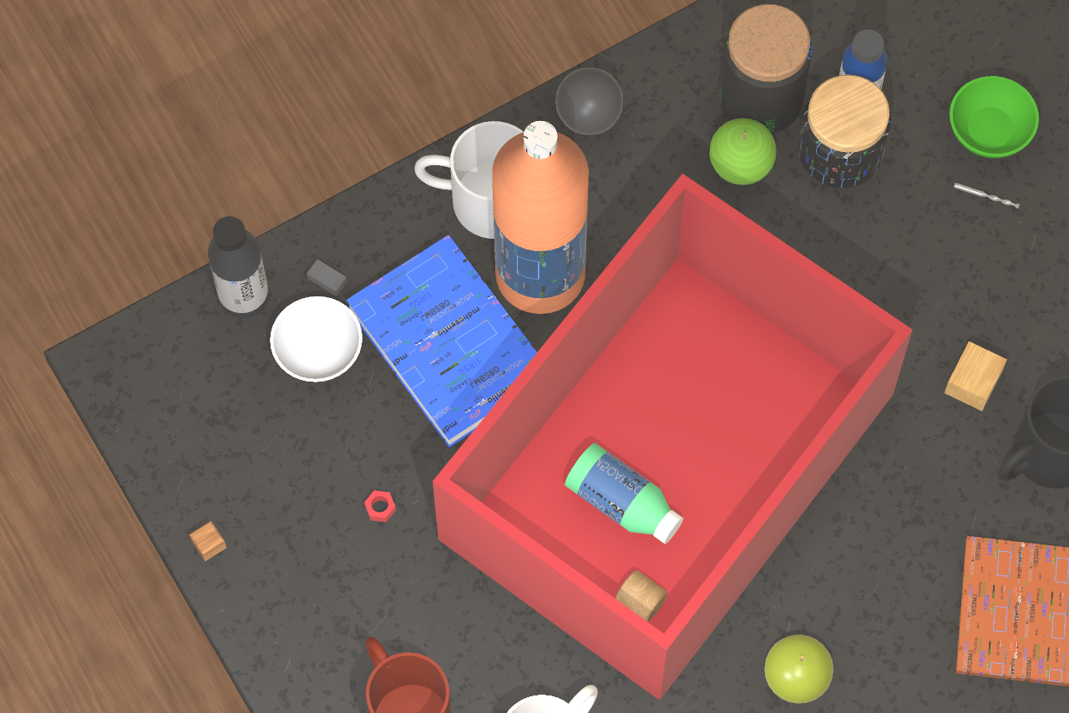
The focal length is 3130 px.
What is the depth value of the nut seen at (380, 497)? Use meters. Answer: 2.97 m
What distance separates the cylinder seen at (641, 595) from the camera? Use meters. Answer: 2.90 m
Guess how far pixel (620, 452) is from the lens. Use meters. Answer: 2.99 m
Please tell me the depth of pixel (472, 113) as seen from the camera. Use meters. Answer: 3.97 m
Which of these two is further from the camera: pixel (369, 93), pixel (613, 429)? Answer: Pixel (369, 93)
